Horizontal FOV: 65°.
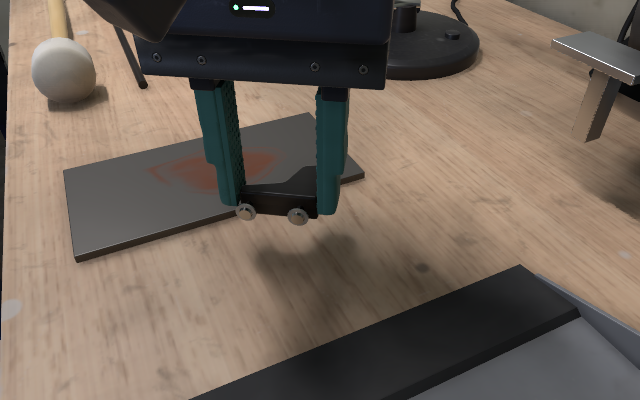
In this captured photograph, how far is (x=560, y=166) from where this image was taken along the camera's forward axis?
0.380m

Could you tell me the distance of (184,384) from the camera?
24.1 centimetres

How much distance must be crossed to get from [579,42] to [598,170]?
0.368 feet

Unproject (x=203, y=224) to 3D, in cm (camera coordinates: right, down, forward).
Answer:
(-7.6, 1.6, 32.9)

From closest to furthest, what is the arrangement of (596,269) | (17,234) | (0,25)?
1. (596,269)
2. (17,234)
3. (0,25)

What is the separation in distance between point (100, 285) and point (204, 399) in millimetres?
102

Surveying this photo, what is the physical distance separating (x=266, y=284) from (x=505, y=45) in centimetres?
42.7

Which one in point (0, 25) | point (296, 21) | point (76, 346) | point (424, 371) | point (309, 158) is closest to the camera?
point (296, 21)

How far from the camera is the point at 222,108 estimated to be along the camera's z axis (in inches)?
9.81

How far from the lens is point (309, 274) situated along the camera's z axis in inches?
11.65

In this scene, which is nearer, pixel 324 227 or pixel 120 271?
pixel 120 271

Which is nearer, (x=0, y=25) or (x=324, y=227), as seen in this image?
(x=324, y=227)

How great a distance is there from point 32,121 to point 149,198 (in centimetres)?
17.8

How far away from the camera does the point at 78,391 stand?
0.239 metres

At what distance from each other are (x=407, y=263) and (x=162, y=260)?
14.9 cm

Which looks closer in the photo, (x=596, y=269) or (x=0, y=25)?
(x=596, y=269)

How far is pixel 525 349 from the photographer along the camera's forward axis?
0.250 meters

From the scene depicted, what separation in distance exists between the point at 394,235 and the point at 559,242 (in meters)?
0.103

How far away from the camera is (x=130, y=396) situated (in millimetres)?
236

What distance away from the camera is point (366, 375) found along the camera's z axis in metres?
0.239

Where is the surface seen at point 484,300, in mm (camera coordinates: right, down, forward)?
(91, 55, 276)

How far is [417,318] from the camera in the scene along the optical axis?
0.268 meters

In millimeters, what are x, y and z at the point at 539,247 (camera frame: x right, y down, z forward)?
(137, 30, 312)
